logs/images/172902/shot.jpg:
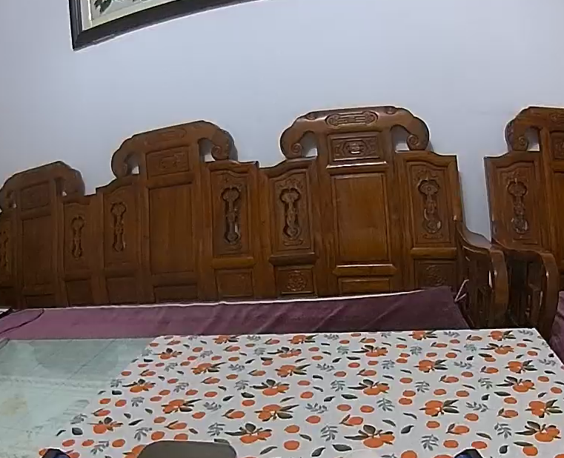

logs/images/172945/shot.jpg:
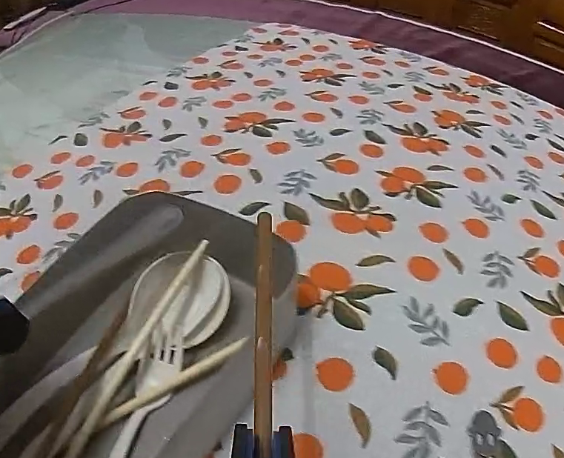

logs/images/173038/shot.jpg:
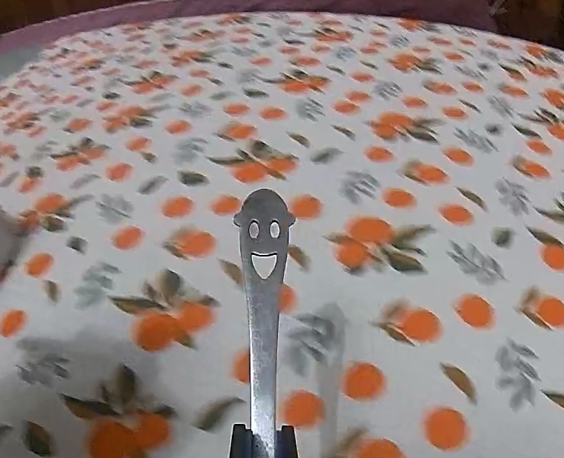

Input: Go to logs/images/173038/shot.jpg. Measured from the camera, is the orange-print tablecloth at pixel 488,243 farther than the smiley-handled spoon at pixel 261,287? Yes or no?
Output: Yes.
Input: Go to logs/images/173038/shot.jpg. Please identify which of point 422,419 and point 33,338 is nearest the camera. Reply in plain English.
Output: It looks like point 422,419 is nearer.
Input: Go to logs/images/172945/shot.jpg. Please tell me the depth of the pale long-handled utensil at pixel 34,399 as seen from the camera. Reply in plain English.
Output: 0.7 feet from the camera.
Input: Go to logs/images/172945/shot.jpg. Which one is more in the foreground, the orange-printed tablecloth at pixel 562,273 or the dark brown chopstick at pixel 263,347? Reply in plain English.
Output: the dark brown chopstick
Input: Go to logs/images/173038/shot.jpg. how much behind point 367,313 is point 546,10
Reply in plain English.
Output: By about 1.0 feet.
